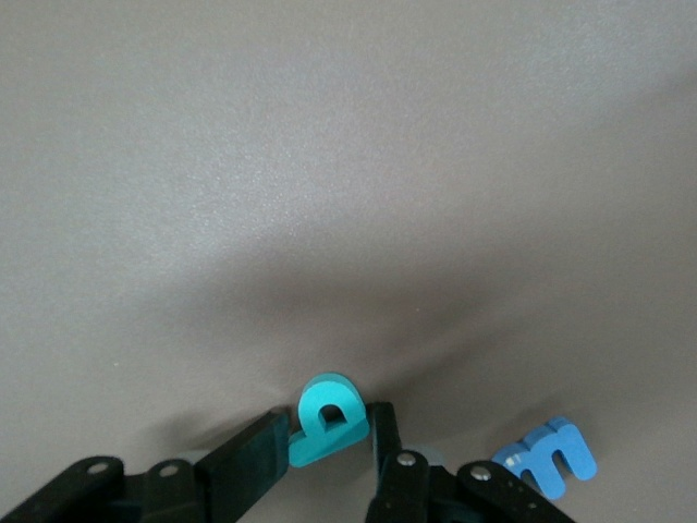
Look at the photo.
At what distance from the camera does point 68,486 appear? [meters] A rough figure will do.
Around 0.10 meters
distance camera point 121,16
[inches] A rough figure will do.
Around 6 inches
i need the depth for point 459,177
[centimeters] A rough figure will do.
Around 15 centimeters
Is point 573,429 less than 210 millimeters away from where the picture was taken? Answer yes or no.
Yes
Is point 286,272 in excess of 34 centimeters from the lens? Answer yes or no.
No
